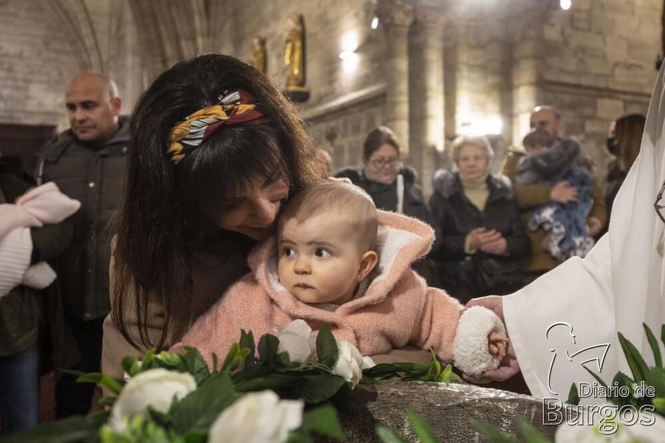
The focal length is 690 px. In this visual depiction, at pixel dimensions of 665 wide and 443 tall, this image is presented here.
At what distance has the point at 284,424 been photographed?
1.88 ft

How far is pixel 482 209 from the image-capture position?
408cm

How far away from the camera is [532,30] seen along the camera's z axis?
9047 mm

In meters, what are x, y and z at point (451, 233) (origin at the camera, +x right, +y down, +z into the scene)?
(0.70, 0.07, 4.04)

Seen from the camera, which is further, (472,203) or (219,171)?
(472,203)

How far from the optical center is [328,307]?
165 cm

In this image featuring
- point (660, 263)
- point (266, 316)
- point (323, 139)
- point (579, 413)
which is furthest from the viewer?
point (323, 139)

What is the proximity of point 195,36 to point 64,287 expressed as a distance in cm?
1071

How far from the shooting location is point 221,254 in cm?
169

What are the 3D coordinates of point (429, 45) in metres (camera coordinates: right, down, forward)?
(1.24, -2.26, 8.80)

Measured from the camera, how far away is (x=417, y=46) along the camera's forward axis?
8.92m

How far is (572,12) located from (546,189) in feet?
20.5

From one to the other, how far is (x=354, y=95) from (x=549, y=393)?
28.6 ft

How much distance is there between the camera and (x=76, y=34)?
17688mm

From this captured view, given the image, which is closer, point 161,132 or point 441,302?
point 161,132

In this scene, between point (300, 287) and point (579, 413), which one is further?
point (300, 287)

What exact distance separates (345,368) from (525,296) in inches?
28.2

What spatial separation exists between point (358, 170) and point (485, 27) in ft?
18.1

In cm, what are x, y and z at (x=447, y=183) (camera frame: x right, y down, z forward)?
(69, -23, 411)

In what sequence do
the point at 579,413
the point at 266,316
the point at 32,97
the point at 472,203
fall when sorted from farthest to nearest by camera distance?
1. the point at 32,97
2. the point at 472,203
3. the point at 266,316
4. the point at 579,413

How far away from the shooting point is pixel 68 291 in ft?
11.7

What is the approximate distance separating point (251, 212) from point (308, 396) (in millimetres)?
641

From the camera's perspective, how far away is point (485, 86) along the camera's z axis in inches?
358
